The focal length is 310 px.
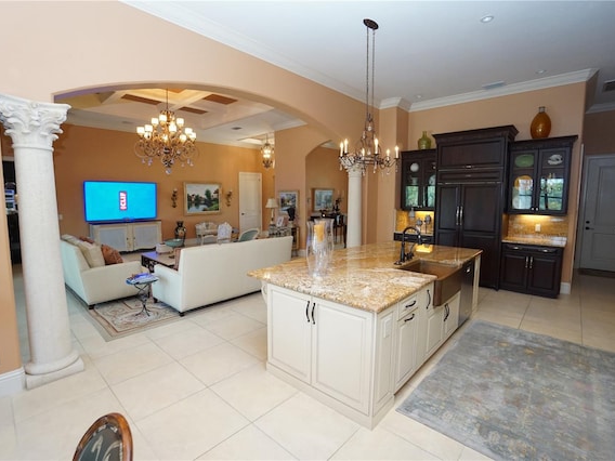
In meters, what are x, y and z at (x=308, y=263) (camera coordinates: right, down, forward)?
(0.01, 0.29, 2.77)

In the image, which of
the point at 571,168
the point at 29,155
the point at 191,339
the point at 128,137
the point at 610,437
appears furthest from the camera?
the point at 128,137

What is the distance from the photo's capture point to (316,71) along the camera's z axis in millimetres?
4609

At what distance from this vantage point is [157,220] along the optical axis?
8.63 m

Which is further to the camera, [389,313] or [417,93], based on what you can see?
[417,93]

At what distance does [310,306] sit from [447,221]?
4.05 meters

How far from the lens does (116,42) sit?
2.82 meters

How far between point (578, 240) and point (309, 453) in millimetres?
7315

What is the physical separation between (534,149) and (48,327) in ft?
21.3

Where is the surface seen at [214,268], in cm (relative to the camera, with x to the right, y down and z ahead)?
(-127, 53, 431)

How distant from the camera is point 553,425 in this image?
219 cm

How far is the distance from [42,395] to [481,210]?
5.88 metres

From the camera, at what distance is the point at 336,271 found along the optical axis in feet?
9.29

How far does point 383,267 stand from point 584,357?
2219 millimetres

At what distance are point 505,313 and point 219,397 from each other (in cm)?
381

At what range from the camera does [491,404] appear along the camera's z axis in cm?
243

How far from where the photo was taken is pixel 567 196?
4.74 m

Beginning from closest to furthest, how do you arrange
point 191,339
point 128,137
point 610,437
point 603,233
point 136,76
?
point 610,437, point 136,76, point 191,339, point 603,233, point 128,137

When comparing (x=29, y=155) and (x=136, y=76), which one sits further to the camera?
(x=136, y=76)

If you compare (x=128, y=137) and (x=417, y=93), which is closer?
(x=417, y=93)

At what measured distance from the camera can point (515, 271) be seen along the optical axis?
5022 mm

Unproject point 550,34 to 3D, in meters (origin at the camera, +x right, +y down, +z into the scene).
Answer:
(2.73, -2.21, 3.51)

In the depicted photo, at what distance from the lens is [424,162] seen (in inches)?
233
